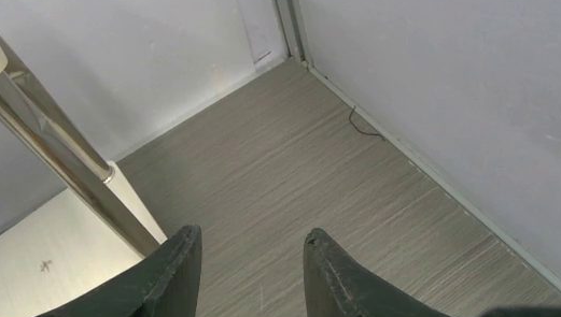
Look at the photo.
Prompt: Pixel (x=509, y=94) — depth? Tell me briefly.
Response: Estimated at 40.6cm.

Prompt: Pixel (x=460, y=53) vs pixel (x=61, y=257): is the first one farther from the camera? Return a boolean.
Response: false

Prompt: How far from the camera would you say pixel (x=28, y=238) is? Tell me briefly.
Response: 54.3cm.

Prompt: Can you tell if pixel (x=551, y=189) is closer to the camera than pixel (x=449, y=139)? Return a boolean.
Response: true

